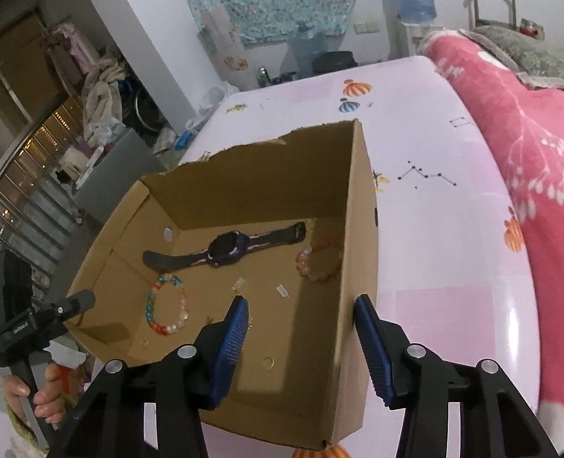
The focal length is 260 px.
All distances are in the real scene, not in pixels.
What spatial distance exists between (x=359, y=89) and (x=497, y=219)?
373mm

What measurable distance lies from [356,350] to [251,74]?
2.00 m

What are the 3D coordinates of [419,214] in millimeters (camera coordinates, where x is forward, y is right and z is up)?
(246, 146, 17)

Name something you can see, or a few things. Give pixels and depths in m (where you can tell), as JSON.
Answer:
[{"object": "brown cardboard box", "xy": [354, 299]}, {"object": "pink desk", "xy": [442, 236], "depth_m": 0.220}, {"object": "pale bead bracelet", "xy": [317, 264]}]

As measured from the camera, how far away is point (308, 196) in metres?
0.27

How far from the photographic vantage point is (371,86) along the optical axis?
431mm

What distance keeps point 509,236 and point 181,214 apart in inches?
15.54

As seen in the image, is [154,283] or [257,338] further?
[154,283]

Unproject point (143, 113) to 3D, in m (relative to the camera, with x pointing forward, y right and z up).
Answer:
(1.686, -1.120, 0.924)

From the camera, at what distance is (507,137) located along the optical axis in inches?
8.79

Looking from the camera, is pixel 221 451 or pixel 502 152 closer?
pixel 221 451

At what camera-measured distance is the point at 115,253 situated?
27.0 centimetres

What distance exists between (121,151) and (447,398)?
162.2cm

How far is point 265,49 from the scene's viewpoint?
1.57 meters

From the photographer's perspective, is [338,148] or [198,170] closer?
[338,148]

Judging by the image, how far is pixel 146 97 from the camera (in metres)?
1.65

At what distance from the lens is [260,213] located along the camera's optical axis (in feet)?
0.99

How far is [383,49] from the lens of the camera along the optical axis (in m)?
1.42
